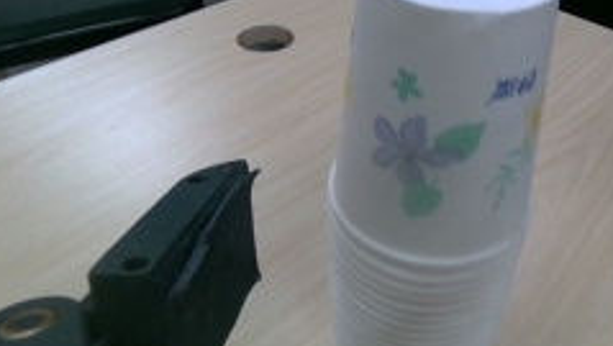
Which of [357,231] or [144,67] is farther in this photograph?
[144,67]

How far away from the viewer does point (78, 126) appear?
1.334 feet

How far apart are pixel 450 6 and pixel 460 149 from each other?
4.0 centimetres

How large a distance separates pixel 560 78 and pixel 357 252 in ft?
1.083

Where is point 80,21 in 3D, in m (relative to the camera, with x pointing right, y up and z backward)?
(-0.399, 0.273, -1.056)

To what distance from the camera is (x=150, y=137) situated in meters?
0.395

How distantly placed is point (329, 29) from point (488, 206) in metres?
0.375

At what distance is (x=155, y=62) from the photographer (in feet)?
1.535

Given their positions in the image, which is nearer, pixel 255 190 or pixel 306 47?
pixel 255 190

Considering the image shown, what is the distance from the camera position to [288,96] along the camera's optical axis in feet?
1.402

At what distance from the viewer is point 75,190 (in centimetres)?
35.8

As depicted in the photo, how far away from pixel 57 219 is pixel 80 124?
0.301 feet

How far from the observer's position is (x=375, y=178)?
16.5 centimetres

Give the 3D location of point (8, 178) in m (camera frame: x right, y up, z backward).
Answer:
(-0.180, -0.003, -0.370)

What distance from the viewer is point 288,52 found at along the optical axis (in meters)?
0.475

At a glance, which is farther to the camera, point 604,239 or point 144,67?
point 144,67

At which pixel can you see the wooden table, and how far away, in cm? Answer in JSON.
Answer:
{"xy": [11, 170], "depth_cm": 37.6}

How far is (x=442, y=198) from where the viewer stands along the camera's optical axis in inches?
6.17
